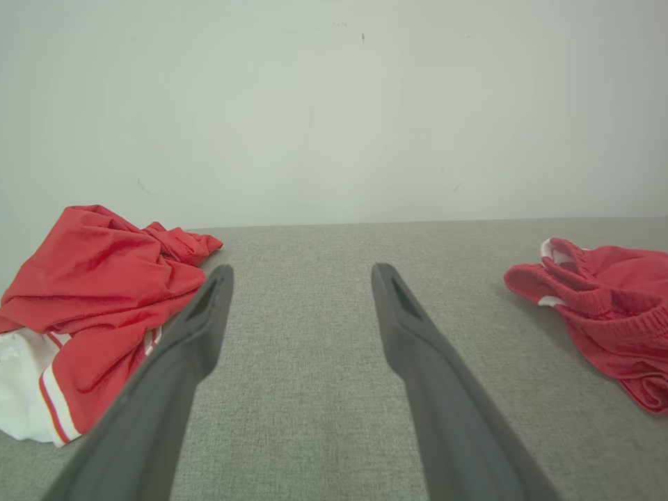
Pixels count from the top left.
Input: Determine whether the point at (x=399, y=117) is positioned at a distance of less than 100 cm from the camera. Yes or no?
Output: Yes
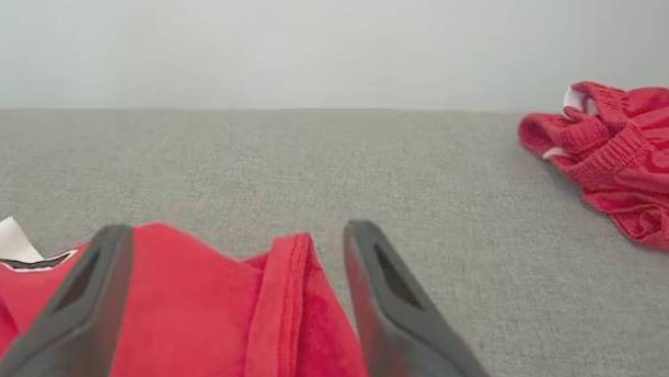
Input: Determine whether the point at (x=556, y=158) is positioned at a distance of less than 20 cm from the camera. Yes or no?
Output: No
